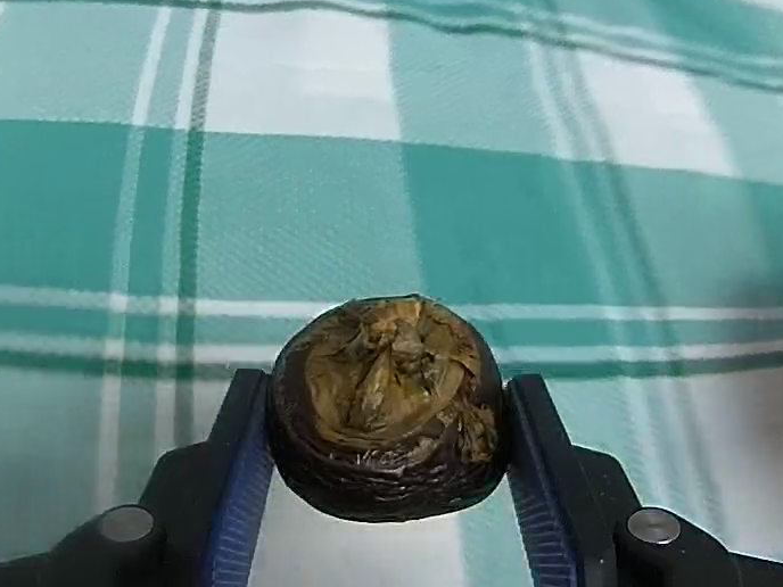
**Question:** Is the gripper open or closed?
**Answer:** The gripper is partly open, with its fingers closed around a dark, round object.

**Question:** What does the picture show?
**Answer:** A gripper holds a dark, round, wrinkled object with a brown, leafy-looking top in front of a green and white plaid cloth.

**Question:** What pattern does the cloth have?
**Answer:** Green and white plaid

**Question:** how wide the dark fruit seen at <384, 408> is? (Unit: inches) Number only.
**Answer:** 1.5

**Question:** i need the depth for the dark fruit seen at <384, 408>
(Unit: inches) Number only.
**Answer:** 3.9

